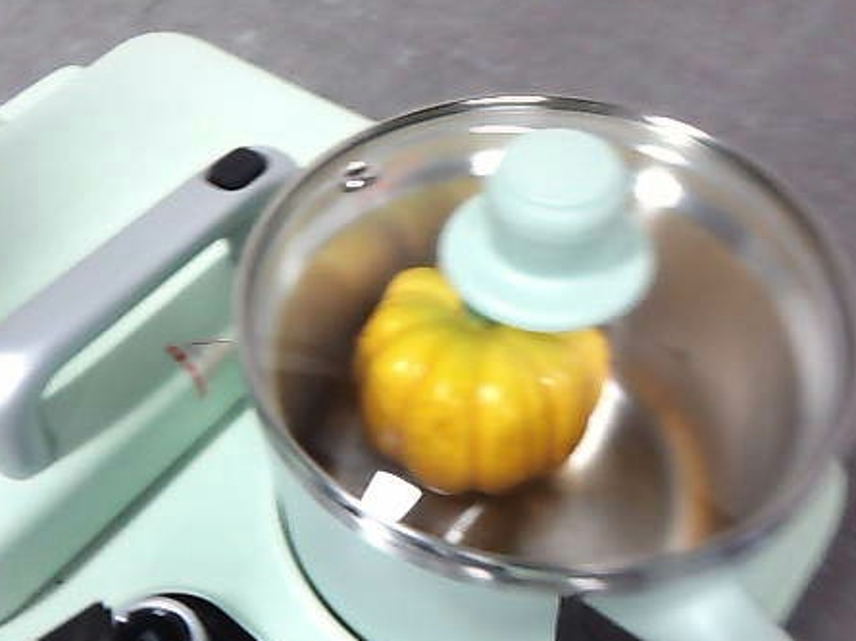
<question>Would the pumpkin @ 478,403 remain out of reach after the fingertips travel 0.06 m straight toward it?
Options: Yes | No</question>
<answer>Yes</answer>
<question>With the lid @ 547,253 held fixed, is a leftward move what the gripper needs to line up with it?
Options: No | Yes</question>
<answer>No</answer>
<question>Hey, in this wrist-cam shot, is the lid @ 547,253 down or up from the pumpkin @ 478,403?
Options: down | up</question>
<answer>up</answer>
